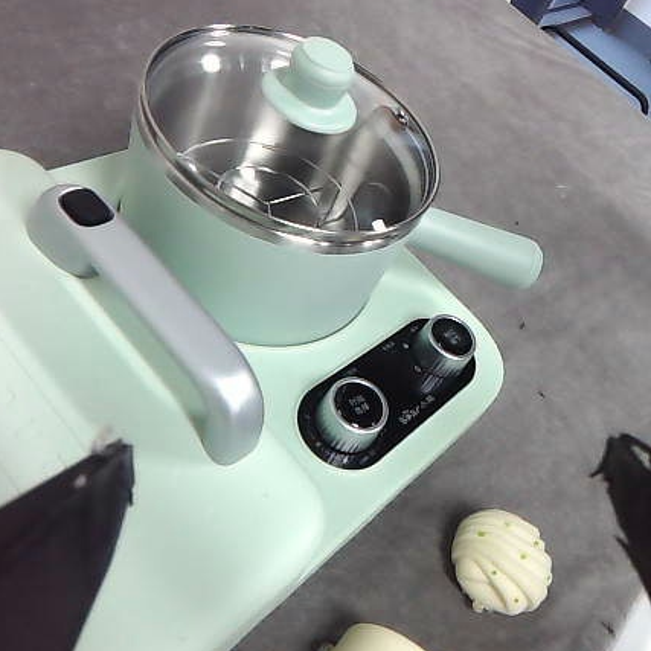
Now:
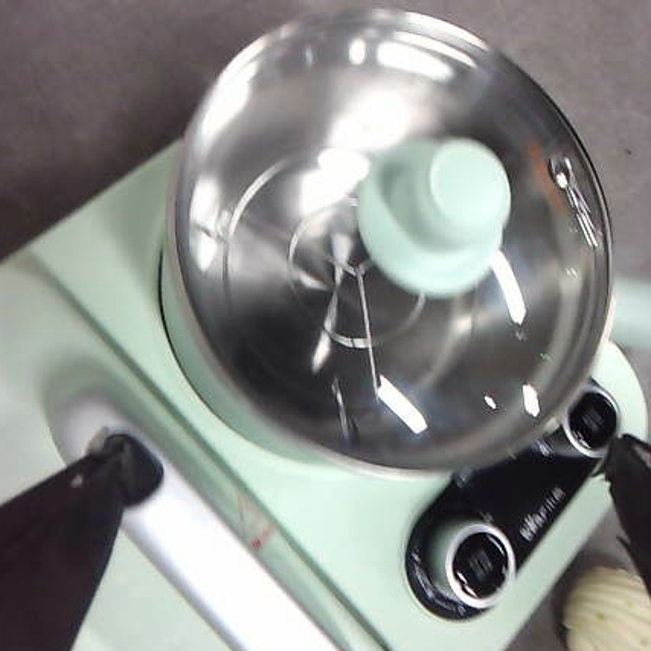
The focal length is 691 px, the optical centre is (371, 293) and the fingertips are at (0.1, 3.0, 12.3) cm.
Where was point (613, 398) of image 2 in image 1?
[469, 327]
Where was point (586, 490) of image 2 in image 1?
[453, 401]
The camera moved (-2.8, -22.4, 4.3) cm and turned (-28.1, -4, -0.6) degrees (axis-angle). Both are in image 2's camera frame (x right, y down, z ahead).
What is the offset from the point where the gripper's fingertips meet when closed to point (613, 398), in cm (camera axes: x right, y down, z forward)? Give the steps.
Match in image 1: (469, 327)
Lens distortion: small
Without the rotation = (469, 327) rotated by (28.1, 4, 0.6) degrees = (534, -34)
Shift in y = -34 - 398 = -432 px
Pixels from centre = -34 - 293 = -327 px
Depth = (focal length · move down - pixels from centre · move ahead) / shift = (691 · (-22.4) - (-327) · 4.3) / (-432) = (-15478.4 - (-1406.1)) / (-432) = -14072.3 / (-432) = 32.6 cm
Right of the camera = (x - centre x) · depth / focal length = (613 - 371) · 32.6 / 691 = 11.4 cm
Down from the camera = (y - centre y) · depth / focal length = (398 - 293) · 32.6 / 691 = 5.0 cm
Offset = (right, down, depth) - fingertips = (11.4, 5.0, 32.6) - (0.1, 3.0, 12.3) = (11.3, 2.0, 20.3) cm
Between the fingers? no
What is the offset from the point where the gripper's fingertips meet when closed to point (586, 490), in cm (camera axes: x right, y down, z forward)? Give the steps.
Match in image 1: (453, 401)
Lens distortion: small
Without the rotation = (453, 401) rotated by (28.1, 4, 0.6) degrees = (509, 52)
Shift in y = 52 - 490 = -438 px
Pixels from centre = 52 - 293 = -241 px
Depth = (focal length · move down - pixels from centre · move ahead) / shift = (691 · (-22.4) - (-241) · 4.3) / (-438) = (-15478.4 - (-1036.3)) / (-438) = -14442.1 / (-438) = 33.0 cm
Right of the camera = (x - centre x) · depth / focal length = (586 - 371) · 33.0 / 691 = 10.3 cm
Down from the camera = (y - centre y) · depth / focal length = (490 - 293) · 33.0 / 691 = 9.4 cm
Offset = (right, down, depth) - fingertips = (10.3, 9.4, 33.0) - (0.1, 3.0, 12.3) = (10.2, 6.4, 20.7) cm
Between the fingers? no
